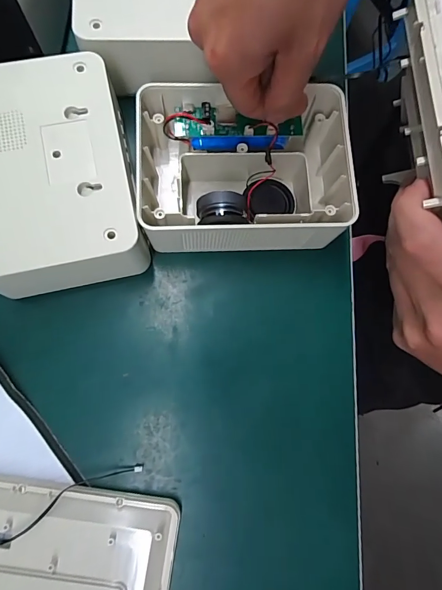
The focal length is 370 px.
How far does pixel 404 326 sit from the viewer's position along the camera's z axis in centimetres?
20.9

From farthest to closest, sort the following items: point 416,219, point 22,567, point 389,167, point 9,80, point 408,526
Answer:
point 408,526
point 389,167
point 9,80
point 22,567
point 416,219

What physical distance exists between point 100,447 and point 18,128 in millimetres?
208

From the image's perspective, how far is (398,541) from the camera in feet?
3.57

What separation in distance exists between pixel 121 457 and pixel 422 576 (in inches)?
47.16

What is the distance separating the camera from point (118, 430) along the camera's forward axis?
0.25 m

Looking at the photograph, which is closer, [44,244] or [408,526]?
[44,244]

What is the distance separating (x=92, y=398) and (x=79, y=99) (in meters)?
0.20

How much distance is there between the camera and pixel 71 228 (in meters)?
0.22

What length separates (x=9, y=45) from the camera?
25.5 cm

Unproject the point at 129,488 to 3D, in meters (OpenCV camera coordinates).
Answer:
(-0.059, 0.126, 0.241)

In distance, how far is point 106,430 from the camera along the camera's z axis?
248mm

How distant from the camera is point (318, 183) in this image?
0.958ft

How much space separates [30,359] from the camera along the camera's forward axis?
0.25 m

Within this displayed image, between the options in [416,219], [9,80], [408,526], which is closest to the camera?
[416,219]

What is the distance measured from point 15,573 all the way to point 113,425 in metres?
0.09

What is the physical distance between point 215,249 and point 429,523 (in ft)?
4.37

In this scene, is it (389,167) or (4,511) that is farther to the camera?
(389,167)

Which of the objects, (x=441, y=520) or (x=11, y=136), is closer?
(x=11, y=136)

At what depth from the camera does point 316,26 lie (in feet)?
0.59

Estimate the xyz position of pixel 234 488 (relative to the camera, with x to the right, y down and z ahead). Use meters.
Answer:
(0.009, 0.125, 0.240)

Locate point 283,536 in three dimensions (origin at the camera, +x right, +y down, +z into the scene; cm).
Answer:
(3.8, 14.7, 22.6)

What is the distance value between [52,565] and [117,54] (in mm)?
323
